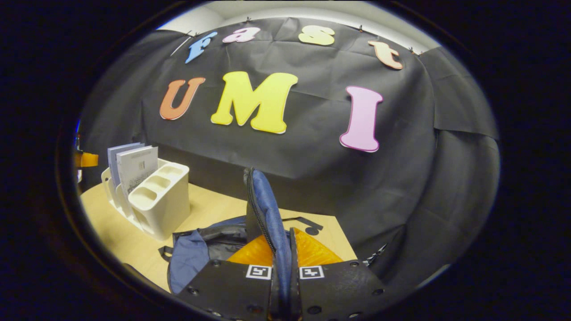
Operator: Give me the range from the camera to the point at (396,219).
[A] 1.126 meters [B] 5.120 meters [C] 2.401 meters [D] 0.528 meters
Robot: D
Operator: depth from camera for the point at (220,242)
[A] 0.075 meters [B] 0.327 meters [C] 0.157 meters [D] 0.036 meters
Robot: B
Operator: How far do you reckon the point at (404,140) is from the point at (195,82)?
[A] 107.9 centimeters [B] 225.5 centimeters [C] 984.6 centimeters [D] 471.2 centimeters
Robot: A
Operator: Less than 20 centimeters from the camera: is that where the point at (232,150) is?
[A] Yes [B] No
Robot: B
